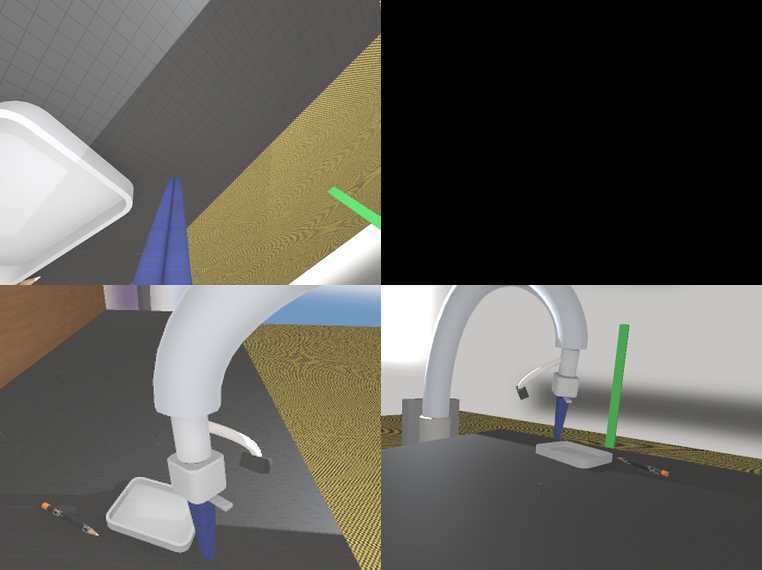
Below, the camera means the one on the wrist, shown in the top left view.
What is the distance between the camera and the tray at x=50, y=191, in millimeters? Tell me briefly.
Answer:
Roughly 125 millimetres.
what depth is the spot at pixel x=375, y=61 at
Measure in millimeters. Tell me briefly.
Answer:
Roughly 1042 millimetres.
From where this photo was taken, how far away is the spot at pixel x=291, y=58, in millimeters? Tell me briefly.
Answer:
Around 132 millimetres.
